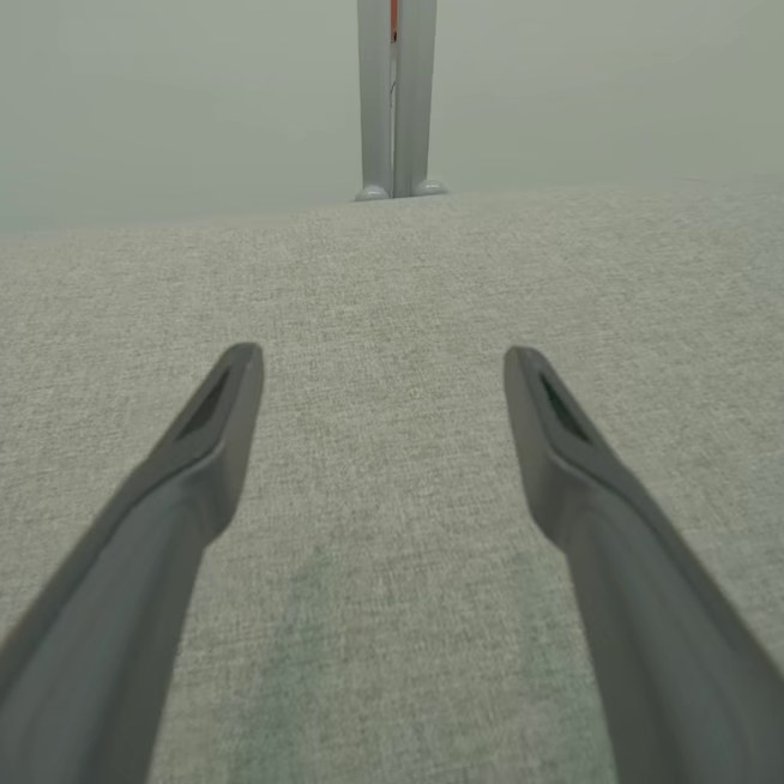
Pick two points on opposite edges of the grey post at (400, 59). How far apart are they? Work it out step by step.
Physical span ≈ 7.6 cm
Endpoints: (359, 60), (435, 59)
Apparent span = √((435 − 359)² + (60 − 59)²) = 76 px
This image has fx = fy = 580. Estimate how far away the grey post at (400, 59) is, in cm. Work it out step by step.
Distance = focal length × physical span ÷ apparent span = 580 × 7.6 ÷ 76 = 58.0 cm
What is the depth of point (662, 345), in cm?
19.9
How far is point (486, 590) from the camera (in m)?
0.132
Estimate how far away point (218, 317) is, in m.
0.219
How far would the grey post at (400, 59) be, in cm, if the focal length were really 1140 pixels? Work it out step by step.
Distance = focal length × physical span ÷ apparent span = 1140 × 7.6 ÷ 76 = 114.0 cm
